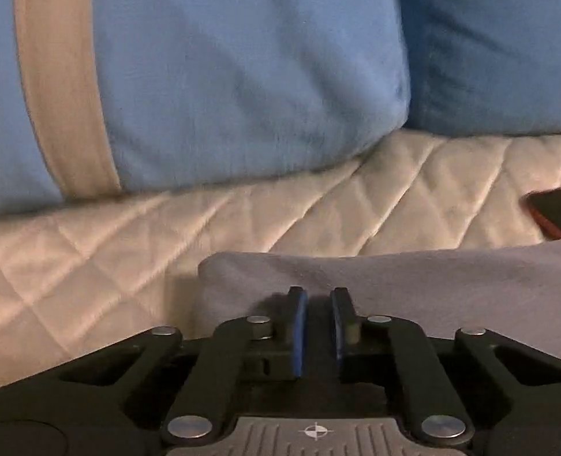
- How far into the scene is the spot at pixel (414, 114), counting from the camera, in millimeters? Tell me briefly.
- The spot at pixel (414, 114) sits about 253 mm away.
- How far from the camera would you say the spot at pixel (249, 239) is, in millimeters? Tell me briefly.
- Its depth is about 245 mm.
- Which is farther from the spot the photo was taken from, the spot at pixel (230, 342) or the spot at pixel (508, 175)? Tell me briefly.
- The spot at pixel (508, 175) is farther.
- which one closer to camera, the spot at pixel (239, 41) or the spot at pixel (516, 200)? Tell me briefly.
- Looks like the spot at pixel (239, 41).
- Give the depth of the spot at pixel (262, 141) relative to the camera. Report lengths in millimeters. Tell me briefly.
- 213 mm from the camera.
